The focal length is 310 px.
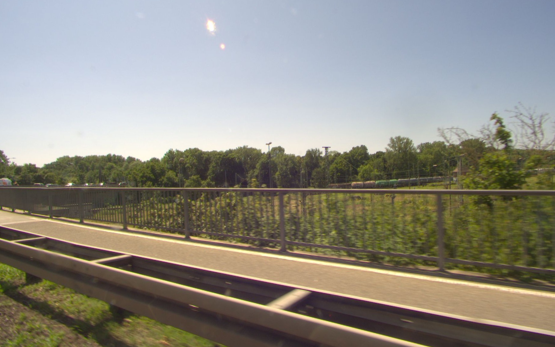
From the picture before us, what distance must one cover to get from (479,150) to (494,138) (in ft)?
5.97

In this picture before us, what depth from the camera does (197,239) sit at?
9.66 m

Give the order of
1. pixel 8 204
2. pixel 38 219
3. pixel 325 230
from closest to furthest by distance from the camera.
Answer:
pixel 325 230, pixel 38 219, pixel 8 204

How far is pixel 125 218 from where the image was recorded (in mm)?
7811

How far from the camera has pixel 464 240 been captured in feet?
15.8

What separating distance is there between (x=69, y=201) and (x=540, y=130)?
529 inches

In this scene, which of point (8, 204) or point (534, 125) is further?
point (8, 204)

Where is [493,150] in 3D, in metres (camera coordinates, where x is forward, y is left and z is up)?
(7.91, -5.39, 0.55)

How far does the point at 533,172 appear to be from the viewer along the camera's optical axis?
7.56 m

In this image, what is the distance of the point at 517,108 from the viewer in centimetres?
811

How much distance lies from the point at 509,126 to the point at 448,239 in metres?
5.71

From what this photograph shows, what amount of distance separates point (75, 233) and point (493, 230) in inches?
335

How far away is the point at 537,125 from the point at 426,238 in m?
5.70

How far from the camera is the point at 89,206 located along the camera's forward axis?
344 inches

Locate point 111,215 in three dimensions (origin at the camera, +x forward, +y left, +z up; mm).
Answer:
(8171, 4338, -1049)

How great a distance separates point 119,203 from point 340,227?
19.4 feet

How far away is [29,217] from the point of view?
10737 millimetres

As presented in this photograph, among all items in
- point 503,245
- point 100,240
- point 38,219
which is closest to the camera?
point 503,245

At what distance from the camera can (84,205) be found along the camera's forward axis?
9002 mm

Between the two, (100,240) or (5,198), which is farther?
(5,198)

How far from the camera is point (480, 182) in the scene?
9209 millimetres

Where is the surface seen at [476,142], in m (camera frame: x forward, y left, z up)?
(7.85, -4.92, 0.73)

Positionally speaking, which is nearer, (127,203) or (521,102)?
(127,203)
